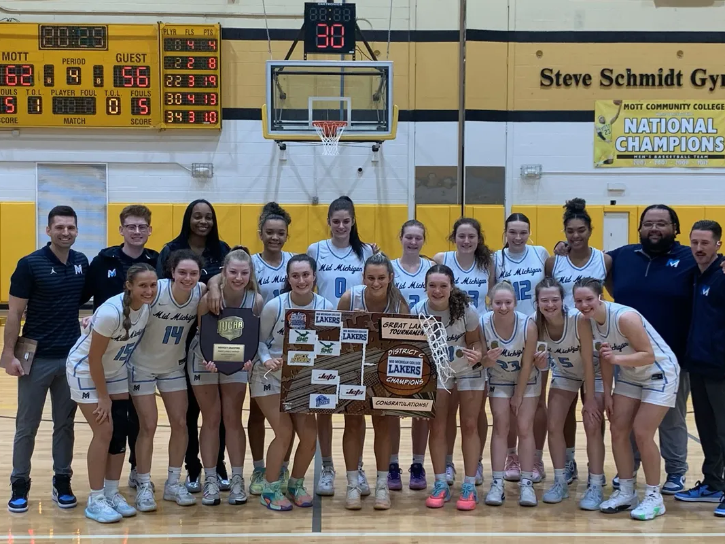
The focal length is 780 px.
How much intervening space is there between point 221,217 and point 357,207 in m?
2.53

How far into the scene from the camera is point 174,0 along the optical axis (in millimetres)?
14468

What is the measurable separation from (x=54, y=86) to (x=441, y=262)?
417 inches

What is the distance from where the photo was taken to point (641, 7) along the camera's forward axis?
14.5 metres

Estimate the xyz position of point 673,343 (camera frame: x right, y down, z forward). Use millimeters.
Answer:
(1954, 446, 4862)

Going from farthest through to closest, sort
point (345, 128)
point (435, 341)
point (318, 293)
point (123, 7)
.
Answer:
point (123, 7) > point (345, 128) > point (318, 293) > point (435, 341)

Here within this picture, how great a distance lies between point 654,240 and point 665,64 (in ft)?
35.7

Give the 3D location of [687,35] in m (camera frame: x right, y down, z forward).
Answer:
(6.05, -4.40, 14.42)

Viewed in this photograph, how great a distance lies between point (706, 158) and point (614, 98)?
208 cm

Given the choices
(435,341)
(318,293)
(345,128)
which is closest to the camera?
(435,341)

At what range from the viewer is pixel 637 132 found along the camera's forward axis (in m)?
14.5

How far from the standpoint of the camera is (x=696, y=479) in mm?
5240

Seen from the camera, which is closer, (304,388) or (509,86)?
(304,388)

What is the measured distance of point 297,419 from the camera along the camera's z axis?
460cm

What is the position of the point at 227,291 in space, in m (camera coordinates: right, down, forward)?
(-0.80, 0.12, 4.65)

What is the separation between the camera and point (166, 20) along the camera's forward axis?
14.5m

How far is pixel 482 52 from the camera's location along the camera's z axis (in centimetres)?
1447

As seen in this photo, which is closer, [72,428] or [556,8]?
[72,428]

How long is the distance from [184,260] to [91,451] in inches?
46.2

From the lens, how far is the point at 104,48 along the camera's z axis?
13602 millimetres

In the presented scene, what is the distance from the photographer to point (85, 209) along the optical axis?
47.6ft

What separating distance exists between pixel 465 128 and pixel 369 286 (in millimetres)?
10526

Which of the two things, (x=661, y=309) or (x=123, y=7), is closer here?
(x=661, y=309)
